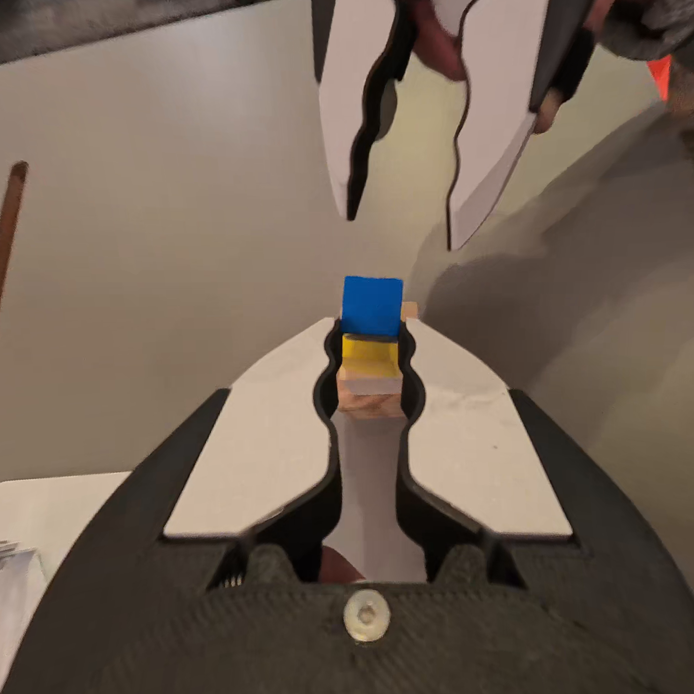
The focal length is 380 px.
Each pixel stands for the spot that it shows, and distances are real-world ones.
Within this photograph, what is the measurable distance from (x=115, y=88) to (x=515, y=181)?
1.374ft

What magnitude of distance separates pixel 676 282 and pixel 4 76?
69.7 centimetres

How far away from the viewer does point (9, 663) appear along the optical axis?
0.244 m

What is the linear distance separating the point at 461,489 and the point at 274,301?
0.254 meters

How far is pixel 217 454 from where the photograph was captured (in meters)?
0.077

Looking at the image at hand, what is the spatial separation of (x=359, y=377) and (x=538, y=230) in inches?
7.96

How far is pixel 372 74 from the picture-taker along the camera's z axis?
151 mm

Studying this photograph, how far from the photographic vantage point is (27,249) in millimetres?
367

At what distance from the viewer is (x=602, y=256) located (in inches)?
10.32

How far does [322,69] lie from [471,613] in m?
0.189

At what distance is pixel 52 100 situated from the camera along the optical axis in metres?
0.430

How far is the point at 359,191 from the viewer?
7.14 inches

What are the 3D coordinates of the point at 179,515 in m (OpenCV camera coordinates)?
(-0.028, 0.029, 0.066)

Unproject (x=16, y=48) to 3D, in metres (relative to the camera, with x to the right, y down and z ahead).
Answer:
(-1.539, -1.401, 1.903)

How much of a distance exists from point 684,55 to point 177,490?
0.336m

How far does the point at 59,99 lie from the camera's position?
1.404ft

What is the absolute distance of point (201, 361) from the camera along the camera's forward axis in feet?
0.976

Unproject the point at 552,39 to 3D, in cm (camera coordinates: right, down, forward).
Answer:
(6.8, -10.0, 12.0)
